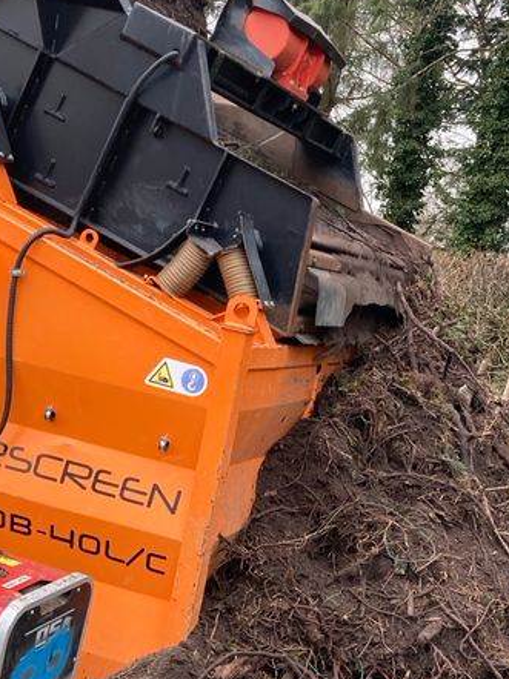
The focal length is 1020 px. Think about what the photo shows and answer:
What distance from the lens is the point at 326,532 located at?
160 inches

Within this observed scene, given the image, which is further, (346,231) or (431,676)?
(346,231)

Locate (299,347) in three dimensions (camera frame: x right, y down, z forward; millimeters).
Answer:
(181, 38, 4114)

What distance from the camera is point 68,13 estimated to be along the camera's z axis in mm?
4107

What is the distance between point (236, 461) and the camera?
380 cm

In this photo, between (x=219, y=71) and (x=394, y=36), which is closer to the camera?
(x=219, y=71)

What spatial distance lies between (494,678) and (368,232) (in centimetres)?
242

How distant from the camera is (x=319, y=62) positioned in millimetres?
5487

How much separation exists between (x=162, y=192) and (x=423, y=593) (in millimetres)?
1852

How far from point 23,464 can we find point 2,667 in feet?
3.41

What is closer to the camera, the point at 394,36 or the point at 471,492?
the point at 471,492

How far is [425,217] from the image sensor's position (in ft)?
79.2

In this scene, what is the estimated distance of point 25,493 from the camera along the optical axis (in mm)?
3785

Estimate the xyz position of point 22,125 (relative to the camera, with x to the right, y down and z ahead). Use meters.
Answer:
(-0.87, -0.80, 4.11)

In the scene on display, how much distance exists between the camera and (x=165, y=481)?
360cm

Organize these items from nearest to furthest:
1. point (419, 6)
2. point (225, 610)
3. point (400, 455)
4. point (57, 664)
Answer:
point (57, 664)
point (225, 610)
point (400, 455)
point (419, 6)

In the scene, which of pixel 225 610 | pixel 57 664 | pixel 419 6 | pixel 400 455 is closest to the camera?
pixel 57 664

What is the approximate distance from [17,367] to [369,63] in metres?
21.5

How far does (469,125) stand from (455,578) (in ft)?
68.6

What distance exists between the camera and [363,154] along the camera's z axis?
78.6 ft

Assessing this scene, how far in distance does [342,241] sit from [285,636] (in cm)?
184

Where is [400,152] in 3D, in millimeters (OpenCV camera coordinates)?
(3365, -4221, 23820)

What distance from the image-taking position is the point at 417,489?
173 inches
